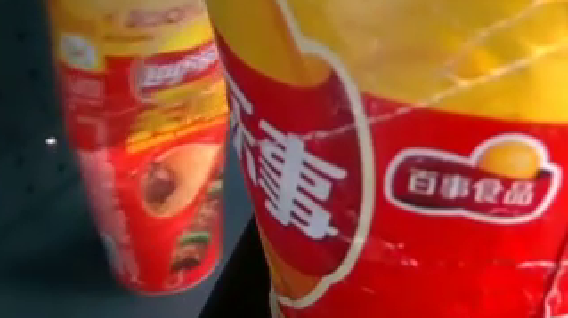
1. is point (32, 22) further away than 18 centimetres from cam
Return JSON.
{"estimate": true}
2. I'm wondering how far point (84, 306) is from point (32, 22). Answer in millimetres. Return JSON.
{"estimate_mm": 161}
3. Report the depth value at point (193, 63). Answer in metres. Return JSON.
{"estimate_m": 0.264}
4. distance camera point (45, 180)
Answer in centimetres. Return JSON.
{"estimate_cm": 39.4}
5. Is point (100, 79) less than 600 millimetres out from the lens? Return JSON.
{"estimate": true}
